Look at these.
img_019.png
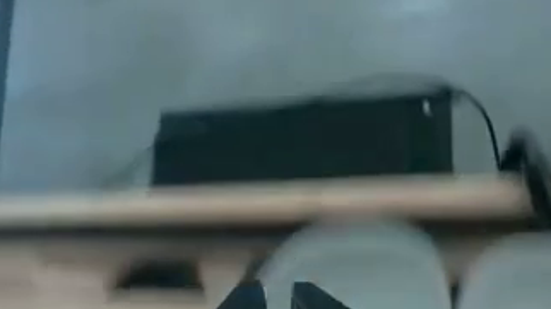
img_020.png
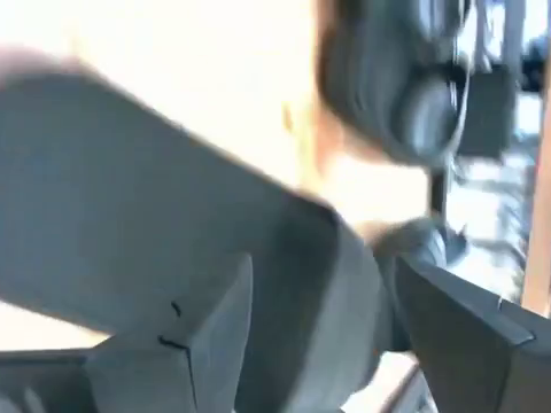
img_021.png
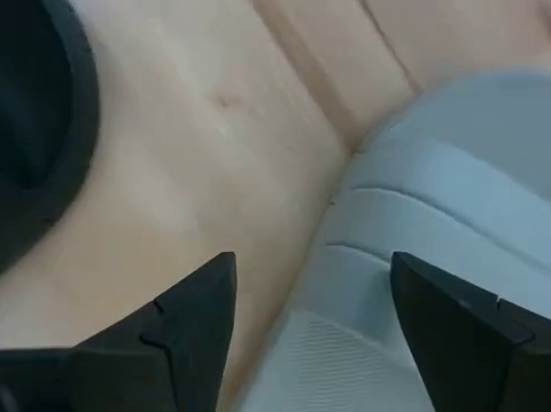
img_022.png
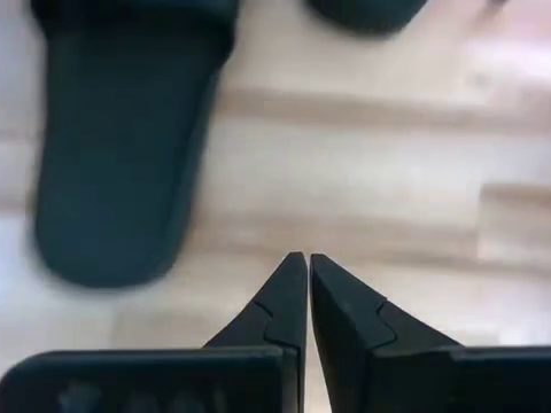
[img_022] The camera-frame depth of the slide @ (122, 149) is 0.21 metres.
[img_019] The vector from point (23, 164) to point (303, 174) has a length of 1.06 metres.
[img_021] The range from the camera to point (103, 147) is 0.16 metres.
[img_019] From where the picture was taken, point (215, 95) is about 1.41 metres away.
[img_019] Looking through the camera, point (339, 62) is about 1.34 metres away.
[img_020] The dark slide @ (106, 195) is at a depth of 0.15 metres.
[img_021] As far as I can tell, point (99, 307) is 0.16 metres from the camera.
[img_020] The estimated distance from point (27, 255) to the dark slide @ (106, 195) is 0.03 metres.
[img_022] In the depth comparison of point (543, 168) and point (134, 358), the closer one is point (134, 358).
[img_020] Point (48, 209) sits 0.13 metres from the camera.
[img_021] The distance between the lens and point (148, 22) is 0.16 metres.
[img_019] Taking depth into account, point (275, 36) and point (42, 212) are 0.99 metres apart.
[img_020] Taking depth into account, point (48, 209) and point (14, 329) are 0.05 metres apart.
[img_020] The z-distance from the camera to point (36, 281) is 0.14 metres.
